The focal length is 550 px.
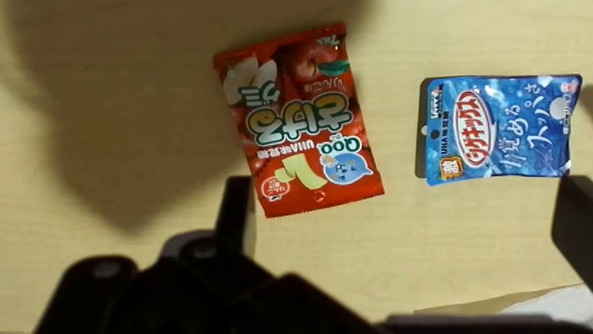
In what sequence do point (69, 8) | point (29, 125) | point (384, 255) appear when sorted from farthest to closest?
point (384, 255) > point (29, 125) > point (69, 8)

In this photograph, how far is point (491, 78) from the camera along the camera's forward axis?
1.362 feet

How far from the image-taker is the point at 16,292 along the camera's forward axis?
0.515 meters

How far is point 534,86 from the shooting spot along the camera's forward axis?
0.416 meters

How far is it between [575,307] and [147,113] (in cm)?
41.6

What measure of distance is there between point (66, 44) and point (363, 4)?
0.727 ft

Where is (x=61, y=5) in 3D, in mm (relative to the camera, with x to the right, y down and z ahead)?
(-170, -117, 398)

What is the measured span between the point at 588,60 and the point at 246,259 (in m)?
0.386

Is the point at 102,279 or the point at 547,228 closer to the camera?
the point at 102,279

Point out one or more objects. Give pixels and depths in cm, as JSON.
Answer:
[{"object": "red packet", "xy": [298, 121], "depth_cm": 41.6}, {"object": "blue pack", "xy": [502, 128], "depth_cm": 43.0}]

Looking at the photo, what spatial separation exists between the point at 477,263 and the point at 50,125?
0.378 metres

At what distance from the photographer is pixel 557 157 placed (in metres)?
0.442

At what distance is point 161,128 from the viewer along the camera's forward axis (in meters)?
0.439

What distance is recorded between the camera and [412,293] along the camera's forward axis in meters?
0.510

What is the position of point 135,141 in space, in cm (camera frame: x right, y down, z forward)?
(-12.9, -2.1, 44.5)

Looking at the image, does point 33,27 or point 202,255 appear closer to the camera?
point 202,255

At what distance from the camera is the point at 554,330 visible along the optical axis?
0.096m

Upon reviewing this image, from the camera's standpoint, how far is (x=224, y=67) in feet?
1.328
